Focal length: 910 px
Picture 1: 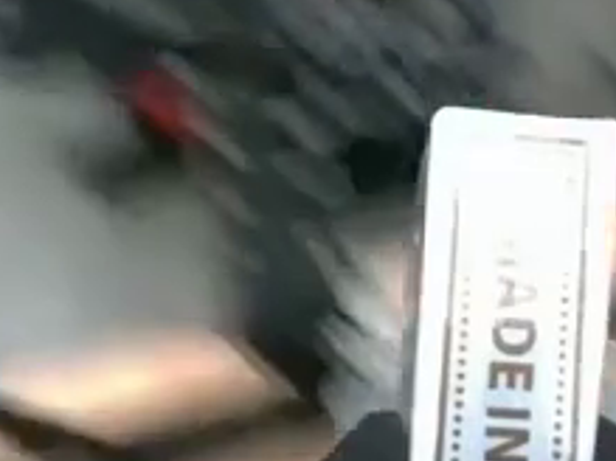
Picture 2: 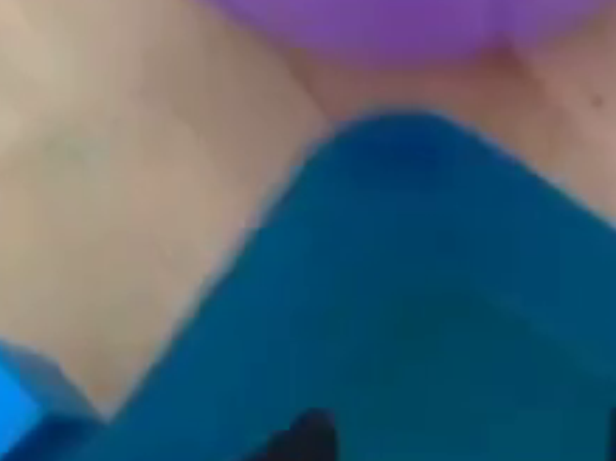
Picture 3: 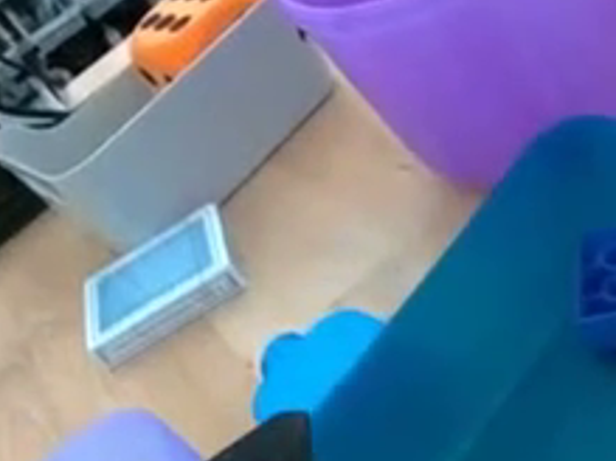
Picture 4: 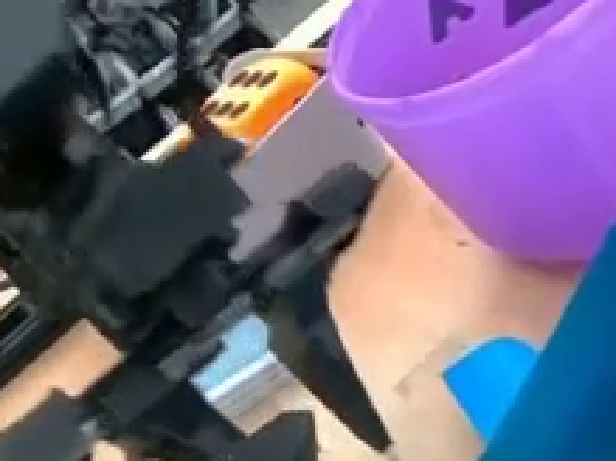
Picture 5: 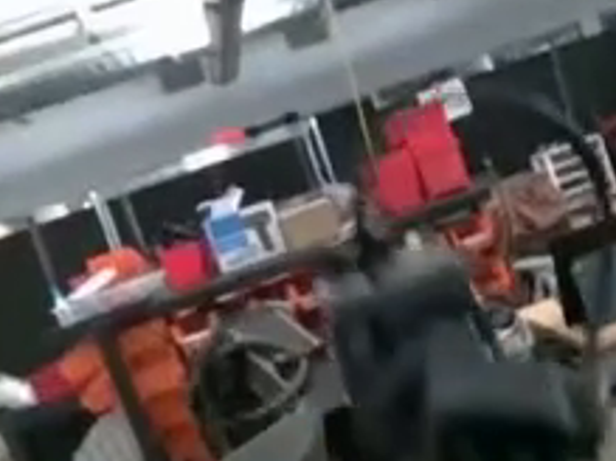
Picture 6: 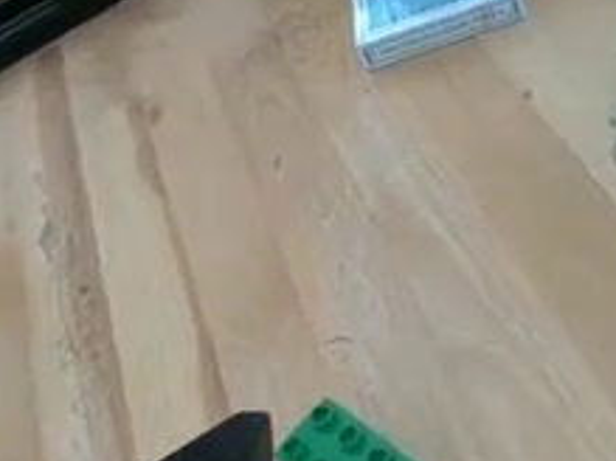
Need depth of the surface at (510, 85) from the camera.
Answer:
45 cm
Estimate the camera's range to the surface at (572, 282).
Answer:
36 cm
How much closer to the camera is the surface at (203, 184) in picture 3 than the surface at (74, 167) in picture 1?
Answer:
236 cm
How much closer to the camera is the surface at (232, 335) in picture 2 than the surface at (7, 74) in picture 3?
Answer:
57 cm
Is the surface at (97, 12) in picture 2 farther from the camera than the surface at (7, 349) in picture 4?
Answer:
Nope
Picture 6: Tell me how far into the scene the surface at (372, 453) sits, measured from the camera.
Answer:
32 cm
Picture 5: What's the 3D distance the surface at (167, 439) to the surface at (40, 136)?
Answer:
274 cm
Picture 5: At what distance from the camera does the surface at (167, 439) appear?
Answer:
273 cm
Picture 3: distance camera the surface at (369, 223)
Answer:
48 cm
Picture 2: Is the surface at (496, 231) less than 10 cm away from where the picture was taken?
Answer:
Nope
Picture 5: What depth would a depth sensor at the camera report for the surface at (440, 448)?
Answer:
30 cm
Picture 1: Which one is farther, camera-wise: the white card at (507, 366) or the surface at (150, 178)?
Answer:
The surface at (150, 178)
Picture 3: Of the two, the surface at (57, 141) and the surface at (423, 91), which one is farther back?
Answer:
The surface at (57, 141)
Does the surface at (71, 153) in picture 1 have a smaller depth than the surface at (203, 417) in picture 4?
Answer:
Nope
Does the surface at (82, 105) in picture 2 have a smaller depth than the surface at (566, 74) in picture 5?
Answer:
Yep
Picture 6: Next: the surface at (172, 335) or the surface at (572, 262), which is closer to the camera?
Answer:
The surface at (572, 262)
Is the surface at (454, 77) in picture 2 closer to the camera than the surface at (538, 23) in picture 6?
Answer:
Yep
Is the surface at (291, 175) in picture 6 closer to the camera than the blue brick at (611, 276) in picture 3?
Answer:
Nope
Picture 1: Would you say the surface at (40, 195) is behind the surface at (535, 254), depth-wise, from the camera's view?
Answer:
Yep
